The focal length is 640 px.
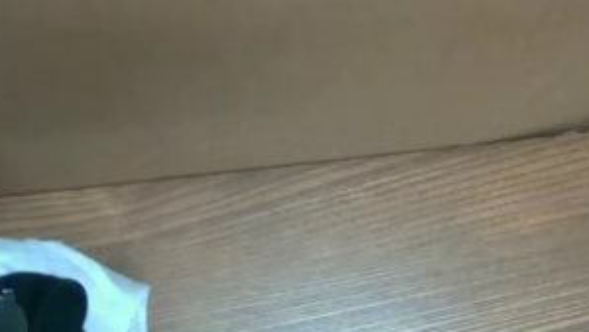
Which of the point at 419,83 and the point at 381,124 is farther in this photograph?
the point at 381,124

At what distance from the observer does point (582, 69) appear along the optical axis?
45.1 cm

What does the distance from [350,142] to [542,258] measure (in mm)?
187

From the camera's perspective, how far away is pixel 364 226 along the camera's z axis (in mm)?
509

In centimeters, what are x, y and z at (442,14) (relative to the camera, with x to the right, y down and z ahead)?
(8.2, -8.3, 34.0)

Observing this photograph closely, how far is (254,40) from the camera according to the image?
1.078 ft

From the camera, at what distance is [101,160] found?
0.438 meters

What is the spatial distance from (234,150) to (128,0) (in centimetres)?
19.9

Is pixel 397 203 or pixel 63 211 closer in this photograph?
pixel 63 211

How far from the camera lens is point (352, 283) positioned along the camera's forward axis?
0.488 meters

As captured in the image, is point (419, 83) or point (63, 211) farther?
point (63, 211)

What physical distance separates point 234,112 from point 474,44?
0.509 ft

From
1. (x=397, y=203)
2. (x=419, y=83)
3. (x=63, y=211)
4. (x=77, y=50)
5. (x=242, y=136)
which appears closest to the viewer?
(x=77, y=50)

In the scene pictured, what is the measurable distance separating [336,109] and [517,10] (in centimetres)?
13.7

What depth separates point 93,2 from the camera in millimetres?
278

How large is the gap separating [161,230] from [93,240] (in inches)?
1.89

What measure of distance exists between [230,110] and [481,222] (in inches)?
9.60

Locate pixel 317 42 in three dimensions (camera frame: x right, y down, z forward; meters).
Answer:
(0.013, -0.068, 0.343)

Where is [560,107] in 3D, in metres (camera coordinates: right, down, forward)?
(0.222, -0.049, 0.516)

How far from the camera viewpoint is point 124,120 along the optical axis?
1.277ft

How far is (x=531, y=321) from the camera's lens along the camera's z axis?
1.622ft

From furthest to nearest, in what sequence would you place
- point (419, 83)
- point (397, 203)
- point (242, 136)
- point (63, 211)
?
point (397, 203)
point (63, 211)
point (242, 136)
point (419, 83)

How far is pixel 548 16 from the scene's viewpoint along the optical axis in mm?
366
